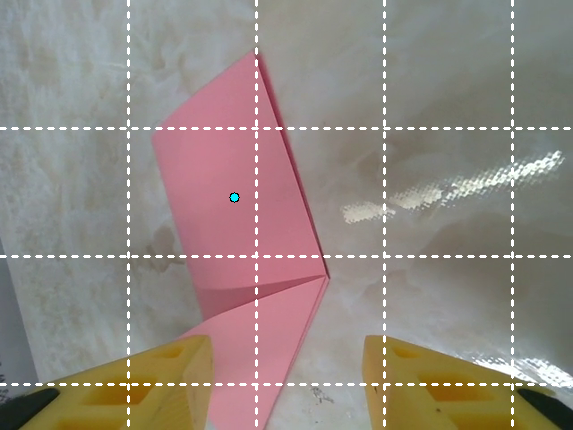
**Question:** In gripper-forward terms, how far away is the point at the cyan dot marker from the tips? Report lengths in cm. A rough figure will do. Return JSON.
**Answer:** {"answer_cm": 9}

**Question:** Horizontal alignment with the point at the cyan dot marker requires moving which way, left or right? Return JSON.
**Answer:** {"answer": "left"}

